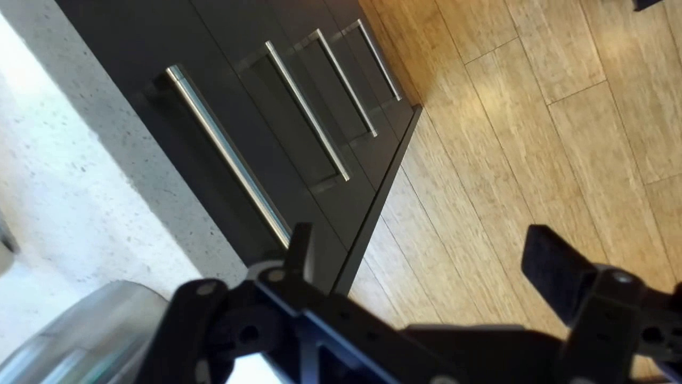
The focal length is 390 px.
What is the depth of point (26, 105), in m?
0.22
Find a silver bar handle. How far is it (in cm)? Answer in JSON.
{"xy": [330, 148], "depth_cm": 44.0}
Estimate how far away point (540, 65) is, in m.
0.94
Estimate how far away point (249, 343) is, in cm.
11.5
